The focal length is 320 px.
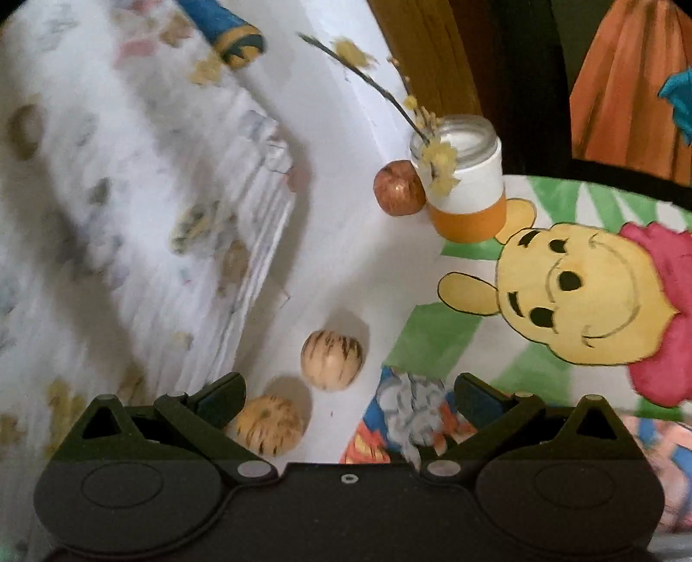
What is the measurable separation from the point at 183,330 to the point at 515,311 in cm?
26.1

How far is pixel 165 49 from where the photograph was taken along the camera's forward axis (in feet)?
0.462

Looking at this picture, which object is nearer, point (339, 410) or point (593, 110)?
point (339, 410)

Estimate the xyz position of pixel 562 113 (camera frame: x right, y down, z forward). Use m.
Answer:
(0.343, -0.298, 0.373)

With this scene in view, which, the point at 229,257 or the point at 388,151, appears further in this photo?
the point at 388,151

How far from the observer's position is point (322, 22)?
25.5 cm

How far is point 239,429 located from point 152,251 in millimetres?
145

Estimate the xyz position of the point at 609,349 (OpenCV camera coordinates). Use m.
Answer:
(0.196, 0.039, 0.183)

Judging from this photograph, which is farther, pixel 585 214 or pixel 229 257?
pixel 585 214

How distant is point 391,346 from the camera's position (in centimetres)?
27.3

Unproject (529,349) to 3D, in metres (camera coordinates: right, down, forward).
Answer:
(0.137, 0.039, 0.217)

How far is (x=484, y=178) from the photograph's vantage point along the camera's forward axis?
0.241 m

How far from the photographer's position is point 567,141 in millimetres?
409

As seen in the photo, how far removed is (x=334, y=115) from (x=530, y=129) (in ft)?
1.177

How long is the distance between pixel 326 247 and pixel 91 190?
0.805ft

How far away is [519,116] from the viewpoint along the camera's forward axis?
42.8 centimetres

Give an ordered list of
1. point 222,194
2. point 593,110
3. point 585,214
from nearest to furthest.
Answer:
point 222,194, point 585,214, point 593,110

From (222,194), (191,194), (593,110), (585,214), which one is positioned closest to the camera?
(191,194)

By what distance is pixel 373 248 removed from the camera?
353 millimetres

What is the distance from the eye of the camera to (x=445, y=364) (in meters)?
0.240

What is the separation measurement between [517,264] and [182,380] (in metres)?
0.304

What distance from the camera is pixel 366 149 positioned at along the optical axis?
0.365m

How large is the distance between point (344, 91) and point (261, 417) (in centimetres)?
34.3
